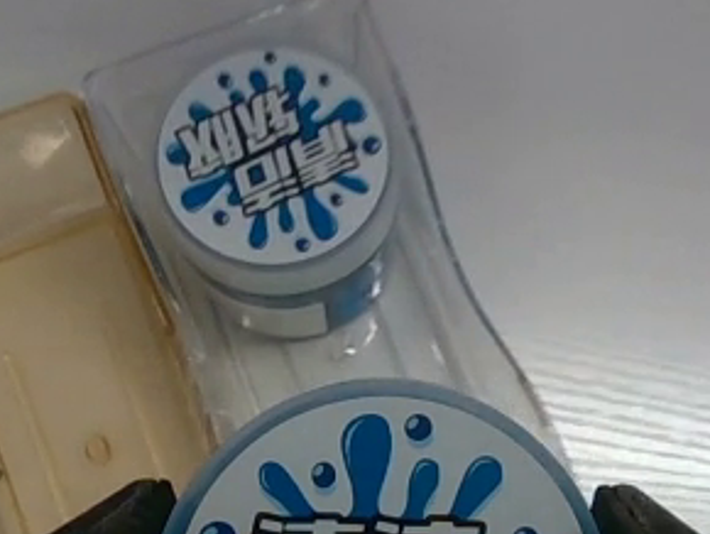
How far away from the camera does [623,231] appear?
0.322 metres

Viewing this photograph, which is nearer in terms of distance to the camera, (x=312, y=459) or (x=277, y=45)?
(x=312, y=459)

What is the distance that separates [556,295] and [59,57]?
0.607 feet

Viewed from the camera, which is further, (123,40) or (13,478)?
(123,40)

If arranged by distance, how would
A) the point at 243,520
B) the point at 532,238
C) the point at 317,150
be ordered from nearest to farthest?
the point at 243,520 → the point at 317,150 → the point at 532,238

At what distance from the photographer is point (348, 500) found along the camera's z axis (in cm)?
12.7

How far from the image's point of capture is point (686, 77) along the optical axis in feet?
1.114

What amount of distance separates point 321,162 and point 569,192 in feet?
0.368

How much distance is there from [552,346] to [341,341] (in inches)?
2.71

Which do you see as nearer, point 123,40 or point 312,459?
point 312,459

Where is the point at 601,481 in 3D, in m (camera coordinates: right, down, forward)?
(0.079, 0.068, 0.296)

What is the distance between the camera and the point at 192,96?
0.256 meters

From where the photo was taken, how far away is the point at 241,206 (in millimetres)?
246

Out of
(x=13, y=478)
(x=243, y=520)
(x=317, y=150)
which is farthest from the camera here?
(x=13, y=478)

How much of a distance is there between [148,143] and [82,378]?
88mm

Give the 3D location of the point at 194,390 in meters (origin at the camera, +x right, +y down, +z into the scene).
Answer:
(-0.044, 0.034, 0.267)

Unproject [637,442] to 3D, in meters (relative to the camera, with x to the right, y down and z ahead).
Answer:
(0.091, 0.056, 0.300)

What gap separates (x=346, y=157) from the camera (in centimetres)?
25.0

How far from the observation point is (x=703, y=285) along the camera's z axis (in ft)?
1.038

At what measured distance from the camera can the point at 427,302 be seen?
0.313m

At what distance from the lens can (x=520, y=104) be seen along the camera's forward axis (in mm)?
337

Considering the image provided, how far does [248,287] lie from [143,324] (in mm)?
69

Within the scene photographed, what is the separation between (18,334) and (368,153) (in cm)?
13.4
